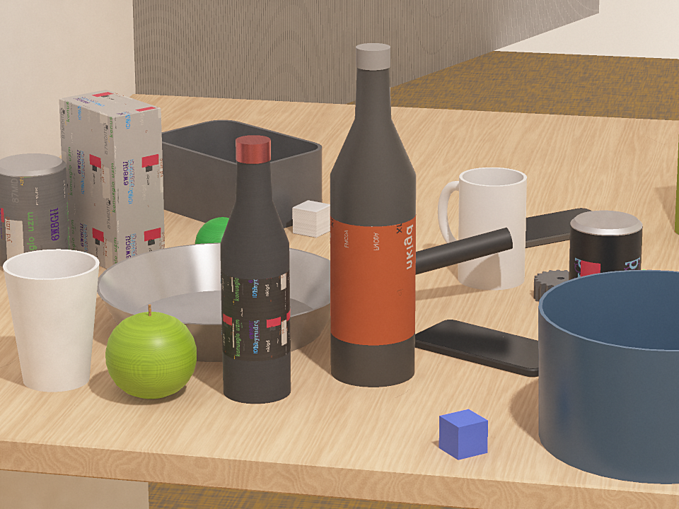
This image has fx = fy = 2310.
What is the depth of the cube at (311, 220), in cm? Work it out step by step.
Physical size ≈ 3.9 cm
Edge pixels: (311, 201), (311, 236)
Size in the image = 236 - 201 = 35 px
Distance from the camera = focal length × physical size / size in the image = 2310 × 3.9 / 35 = 257.4 cm
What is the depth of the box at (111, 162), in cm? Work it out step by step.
Physical size ≈ 18.2 cm
Edge pixels: (109, 90), (116, 262)
Size in the image = √((116 - 109)² + (262 - 90)²) = 172 px
Distance from the camera = focal length × physical size / size in the image = 2310 × 18.2 / 172 = 244.4 cm
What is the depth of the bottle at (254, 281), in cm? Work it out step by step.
Physical size ≈ 23.6 cm
Edge pixels: (252, 135), (257, 403)
Size in the image = √((257 - 252)² + (403 - 135)²) = 268 px
Distance from the camera = focal length × physical size / size in the image = 2310 × 23.6 / 268 = 203.4 cm
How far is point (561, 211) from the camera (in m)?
2.522
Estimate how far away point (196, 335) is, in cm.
208.8
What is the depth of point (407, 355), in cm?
205.8
